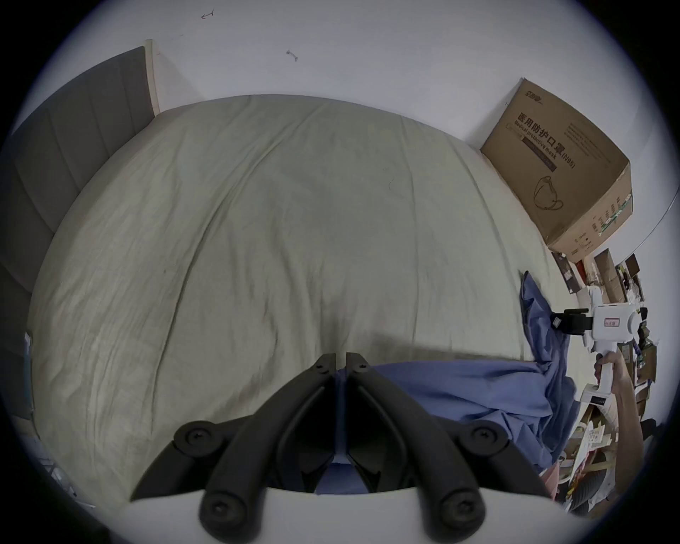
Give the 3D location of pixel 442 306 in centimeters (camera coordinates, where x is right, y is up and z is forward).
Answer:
(12.9, -4.2, 23.1)

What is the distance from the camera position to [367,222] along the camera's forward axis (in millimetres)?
270

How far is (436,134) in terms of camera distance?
602 millimetres

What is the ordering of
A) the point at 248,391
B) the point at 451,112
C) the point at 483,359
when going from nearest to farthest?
the point at 248,391, the point at 483,359, the point at 451,112

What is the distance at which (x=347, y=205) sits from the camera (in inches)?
10.95

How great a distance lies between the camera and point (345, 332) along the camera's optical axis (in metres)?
0.194

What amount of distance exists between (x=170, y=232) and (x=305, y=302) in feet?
0.677

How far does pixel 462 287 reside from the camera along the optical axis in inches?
9.96

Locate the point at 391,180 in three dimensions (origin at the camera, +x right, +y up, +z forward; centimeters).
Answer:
(9.3, 16.8, 33.6)

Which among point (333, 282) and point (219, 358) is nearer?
point (219, 358)

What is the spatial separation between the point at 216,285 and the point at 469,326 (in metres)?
0.310

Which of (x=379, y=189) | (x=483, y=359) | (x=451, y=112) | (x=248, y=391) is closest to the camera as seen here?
(x=248, y=391)

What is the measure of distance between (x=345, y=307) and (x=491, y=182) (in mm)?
681

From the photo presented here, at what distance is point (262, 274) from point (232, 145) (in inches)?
12.10

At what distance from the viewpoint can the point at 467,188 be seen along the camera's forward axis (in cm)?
41.6

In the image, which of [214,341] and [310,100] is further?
[310,100]

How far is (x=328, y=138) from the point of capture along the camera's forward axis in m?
0.375

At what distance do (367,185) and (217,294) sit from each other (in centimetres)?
27.3

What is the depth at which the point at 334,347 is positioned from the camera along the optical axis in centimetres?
18.4

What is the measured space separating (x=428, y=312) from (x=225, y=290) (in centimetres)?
22.8

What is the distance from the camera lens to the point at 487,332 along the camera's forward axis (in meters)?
0.227

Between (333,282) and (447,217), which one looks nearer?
(333,282)

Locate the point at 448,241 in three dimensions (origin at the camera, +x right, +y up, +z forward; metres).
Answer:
(0.174, 0.050, 0.292)
